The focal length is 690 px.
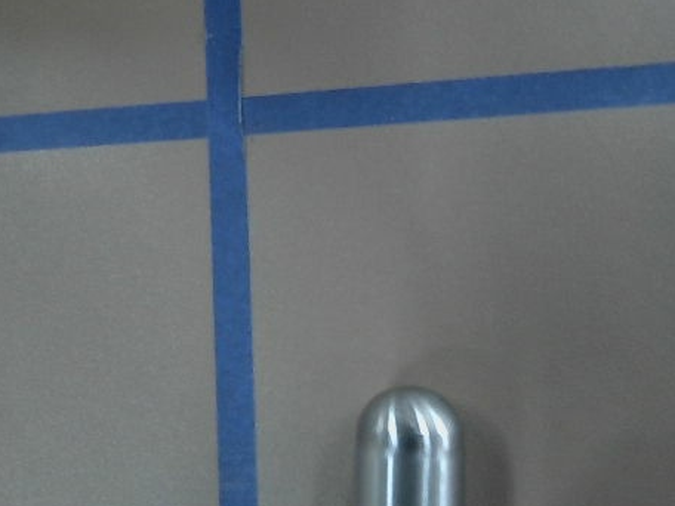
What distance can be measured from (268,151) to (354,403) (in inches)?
2.58

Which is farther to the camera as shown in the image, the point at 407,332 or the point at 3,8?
the point at 3,8

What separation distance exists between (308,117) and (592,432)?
0.101 m

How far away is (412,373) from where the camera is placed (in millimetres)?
163

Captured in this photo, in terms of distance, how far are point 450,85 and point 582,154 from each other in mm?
35

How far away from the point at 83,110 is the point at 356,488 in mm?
118

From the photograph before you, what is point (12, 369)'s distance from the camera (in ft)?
0.590

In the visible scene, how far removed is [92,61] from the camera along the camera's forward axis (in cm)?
18.1

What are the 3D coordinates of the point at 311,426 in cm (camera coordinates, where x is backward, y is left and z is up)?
(-16.7, 0.6, -4.2)

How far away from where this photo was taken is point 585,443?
0.156 meters

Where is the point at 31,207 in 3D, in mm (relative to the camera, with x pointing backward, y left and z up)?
(-182, 80, 12)

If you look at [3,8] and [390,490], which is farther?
[3,8]

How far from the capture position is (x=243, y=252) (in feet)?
0.564

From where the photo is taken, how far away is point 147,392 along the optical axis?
0.174m

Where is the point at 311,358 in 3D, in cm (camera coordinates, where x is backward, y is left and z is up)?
(-16.8, 0.6, -2.6)

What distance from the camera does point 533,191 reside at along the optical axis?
162 mm

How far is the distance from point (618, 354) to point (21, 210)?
153 mm

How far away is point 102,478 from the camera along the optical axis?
17.4 cm

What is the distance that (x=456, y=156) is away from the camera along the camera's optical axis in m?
0.165
